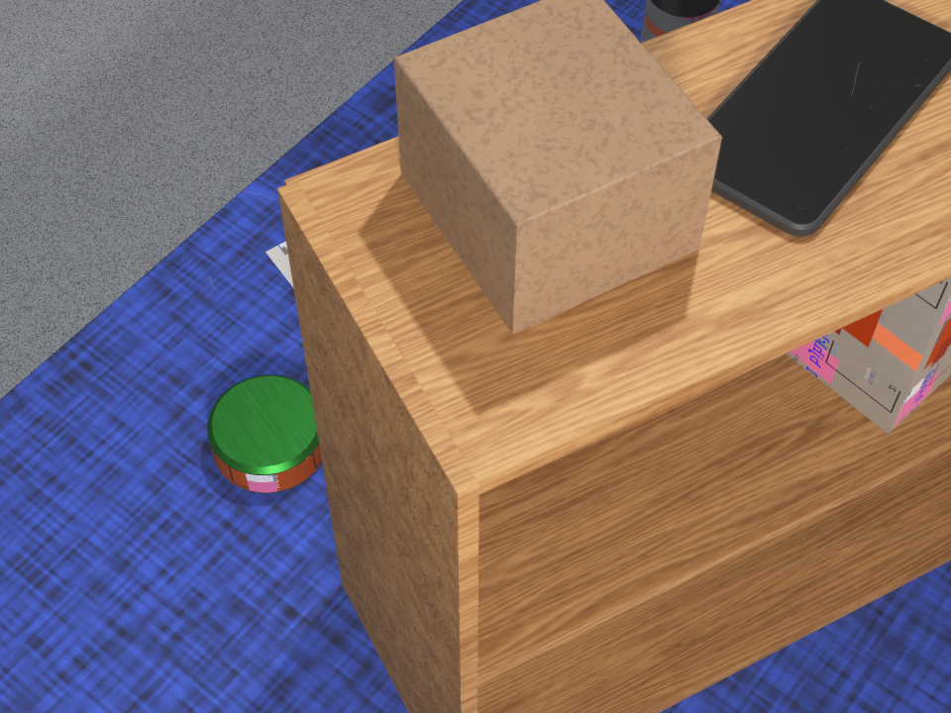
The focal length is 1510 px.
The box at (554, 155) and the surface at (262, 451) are 51.8 centimeters apart.
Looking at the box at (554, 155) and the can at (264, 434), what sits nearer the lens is the box.
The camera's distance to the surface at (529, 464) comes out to 62.7 centimeters.
